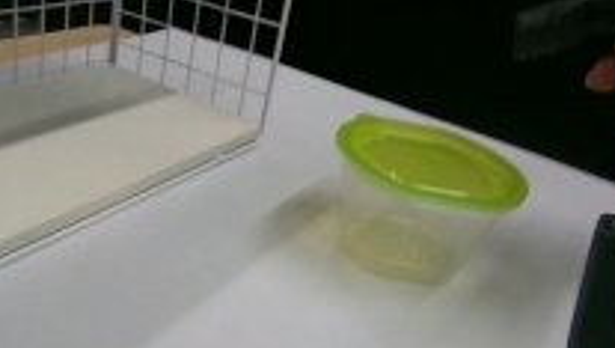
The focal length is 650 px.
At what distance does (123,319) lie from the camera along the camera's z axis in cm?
28.1

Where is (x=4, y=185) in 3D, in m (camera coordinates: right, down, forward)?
(-0.164, 0.006, 0.328)

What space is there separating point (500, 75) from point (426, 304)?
1.445 ft

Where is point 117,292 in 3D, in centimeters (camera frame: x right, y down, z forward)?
(-9.1, 5.7, 29.7)

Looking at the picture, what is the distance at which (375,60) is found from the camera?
80.8 centimetres

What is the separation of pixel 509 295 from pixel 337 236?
0.331 feet

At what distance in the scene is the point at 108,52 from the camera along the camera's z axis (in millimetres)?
538

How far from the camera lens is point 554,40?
369 mm

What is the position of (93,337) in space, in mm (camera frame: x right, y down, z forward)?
(-92, 71, 266)

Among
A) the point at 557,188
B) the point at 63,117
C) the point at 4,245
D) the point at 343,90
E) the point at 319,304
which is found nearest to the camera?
the point at 4,245

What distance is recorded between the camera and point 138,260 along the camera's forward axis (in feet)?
1.06

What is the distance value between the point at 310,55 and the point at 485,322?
1.831 feet

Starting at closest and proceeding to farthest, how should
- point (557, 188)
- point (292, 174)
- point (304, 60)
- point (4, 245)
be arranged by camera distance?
1. point (4, 245)
2. point (292, 174)
3. point (557, 188)
4. point (304, 60)

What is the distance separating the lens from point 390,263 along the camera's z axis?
0.36m

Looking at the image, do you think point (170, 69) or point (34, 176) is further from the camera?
point (170, 69)

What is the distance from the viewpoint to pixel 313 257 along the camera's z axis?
1.211 ft

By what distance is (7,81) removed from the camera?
452 millimetres

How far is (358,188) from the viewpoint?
35.4cm

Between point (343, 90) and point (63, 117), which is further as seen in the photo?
point (343, 90)

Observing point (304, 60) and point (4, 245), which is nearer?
point (4, 245)

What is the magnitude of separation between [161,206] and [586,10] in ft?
0.82

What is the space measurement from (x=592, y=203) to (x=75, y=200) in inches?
15.76

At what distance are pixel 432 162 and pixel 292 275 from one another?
100 millimetres
